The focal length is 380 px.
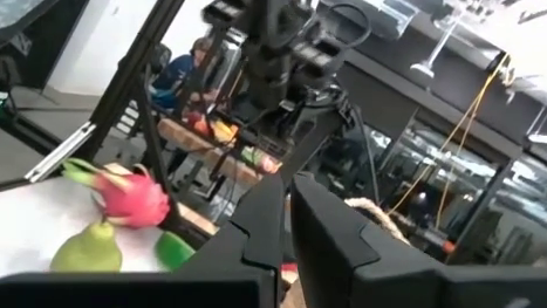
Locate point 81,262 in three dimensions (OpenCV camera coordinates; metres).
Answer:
(-0.220, 0.124, 0.433)

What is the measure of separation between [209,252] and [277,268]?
1.2 centimetres

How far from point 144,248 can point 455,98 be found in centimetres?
401.9

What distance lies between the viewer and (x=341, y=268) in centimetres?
6.5

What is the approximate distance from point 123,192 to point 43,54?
340.9cm

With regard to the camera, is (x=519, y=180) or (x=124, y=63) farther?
(x=519, y=180)

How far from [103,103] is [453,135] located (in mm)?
3935

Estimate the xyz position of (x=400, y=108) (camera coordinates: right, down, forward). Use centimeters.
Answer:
(131.9, -48.3, 400.2)

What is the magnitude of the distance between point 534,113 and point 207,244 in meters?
4.76

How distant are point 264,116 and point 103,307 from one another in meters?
0.52

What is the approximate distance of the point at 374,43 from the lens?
4.00m

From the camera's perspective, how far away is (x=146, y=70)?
71.9cm

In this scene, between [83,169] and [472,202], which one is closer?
[83,169]

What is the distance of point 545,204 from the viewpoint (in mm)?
3990

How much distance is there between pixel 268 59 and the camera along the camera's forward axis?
0.44 metres

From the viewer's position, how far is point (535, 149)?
3982 mm

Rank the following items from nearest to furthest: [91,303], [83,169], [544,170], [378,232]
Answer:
[91,303] → [378,232] → [83,169] → [544,170]

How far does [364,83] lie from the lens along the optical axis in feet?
13.19

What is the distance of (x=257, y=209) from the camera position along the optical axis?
0.08 meters

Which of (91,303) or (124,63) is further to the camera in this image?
(124,63)

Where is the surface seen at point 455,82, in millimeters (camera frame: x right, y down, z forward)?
(1890, -749, 3981)

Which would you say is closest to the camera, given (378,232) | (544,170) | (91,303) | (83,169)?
(91,303)

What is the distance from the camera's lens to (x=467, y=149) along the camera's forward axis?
157.71 inches
